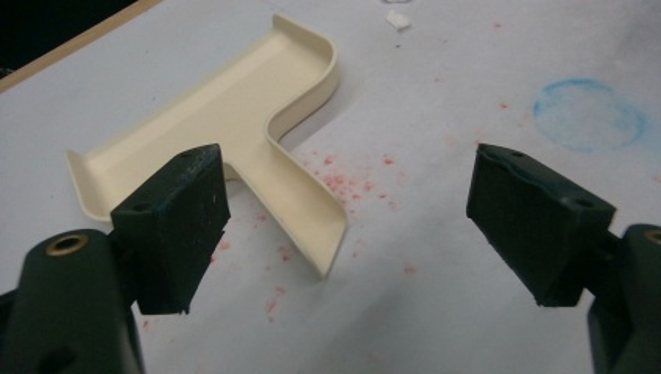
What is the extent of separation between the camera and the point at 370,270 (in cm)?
14.7

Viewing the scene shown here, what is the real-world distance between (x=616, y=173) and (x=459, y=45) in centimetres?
11.6

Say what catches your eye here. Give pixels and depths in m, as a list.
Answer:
- rigid dustpan (234,133): 0.216 m

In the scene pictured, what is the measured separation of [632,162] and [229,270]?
0.617 ft

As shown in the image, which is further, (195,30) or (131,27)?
(131,27)

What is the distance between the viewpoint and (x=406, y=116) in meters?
0.191

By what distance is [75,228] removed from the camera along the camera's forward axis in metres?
0.201

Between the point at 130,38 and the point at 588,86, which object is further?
the point at 130,38

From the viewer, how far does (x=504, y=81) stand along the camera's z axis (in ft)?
0.620

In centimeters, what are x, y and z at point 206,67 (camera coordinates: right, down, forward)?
(-9.8, -9.5, 26.7)

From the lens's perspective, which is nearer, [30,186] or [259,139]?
[259,139]

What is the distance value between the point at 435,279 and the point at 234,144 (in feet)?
0.462

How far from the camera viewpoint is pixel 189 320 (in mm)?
153

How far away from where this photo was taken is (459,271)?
139mm

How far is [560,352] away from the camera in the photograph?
11.7cm

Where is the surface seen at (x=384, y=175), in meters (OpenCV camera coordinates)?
(0.027, -0.006, 0.173)

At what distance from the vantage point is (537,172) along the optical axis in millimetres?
81

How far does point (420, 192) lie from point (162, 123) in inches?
7.23
